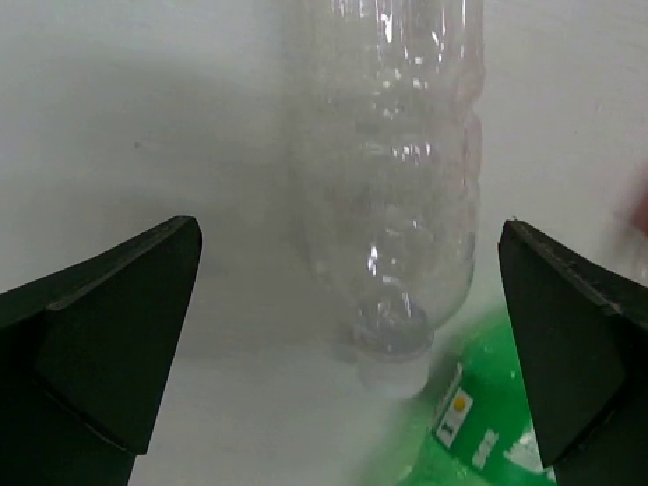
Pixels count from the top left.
Measured left/right from the fingertips, the green bottle at (481, 450) sits 0.051 meters to the right.
